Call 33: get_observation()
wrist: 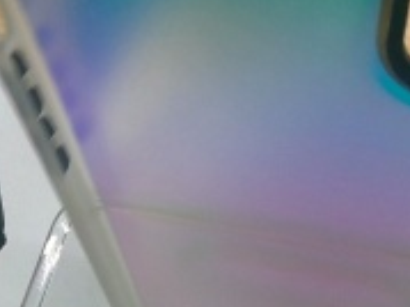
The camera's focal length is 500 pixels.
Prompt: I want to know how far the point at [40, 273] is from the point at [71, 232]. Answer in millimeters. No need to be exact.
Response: 18

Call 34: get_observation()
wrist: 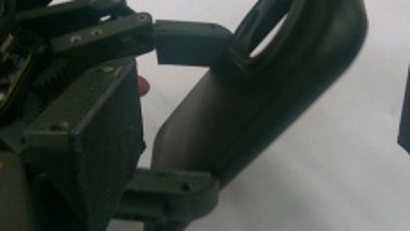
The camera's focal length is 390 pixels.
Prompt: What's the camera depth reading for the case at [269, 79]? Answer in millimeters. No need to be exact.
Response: 126

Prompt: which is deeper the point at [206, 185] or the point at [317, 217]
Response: point at [317, 217]

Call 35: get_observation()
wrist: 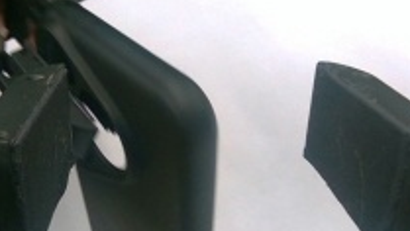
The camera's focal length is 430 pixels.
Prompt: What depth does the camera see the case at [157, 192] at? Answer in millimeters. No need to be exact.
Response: 146

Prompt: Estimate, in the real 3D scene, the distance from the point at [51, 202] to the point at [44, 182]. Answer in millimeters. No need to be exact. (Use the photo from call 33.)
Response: 10

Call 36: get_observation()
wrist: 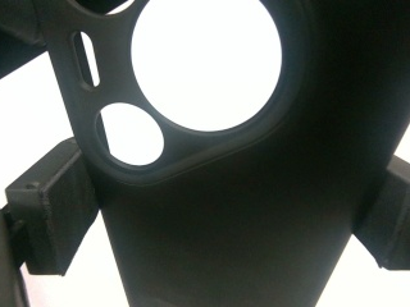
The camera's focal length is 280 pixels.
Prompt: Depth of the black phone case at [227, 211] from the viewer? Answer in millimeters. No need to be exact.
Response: 77

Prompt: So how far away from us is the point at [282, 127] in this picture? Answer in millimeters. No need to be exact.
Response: 66

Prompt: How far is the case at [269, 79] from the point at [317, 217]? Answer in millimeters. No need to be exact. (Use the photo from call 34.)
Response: 131

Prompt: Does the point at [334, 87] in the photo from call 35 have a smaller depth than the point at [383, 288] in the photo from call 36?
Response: yes

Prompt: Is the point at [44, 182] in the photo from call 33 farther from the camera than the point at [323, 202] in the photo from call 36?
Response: yes

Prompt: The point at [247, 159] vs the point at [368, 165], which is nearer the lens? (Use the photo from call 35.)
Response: point at [368, 165]

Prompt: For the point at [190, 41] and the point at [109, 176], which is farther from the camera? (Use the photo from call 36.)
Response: point at [190, 41]

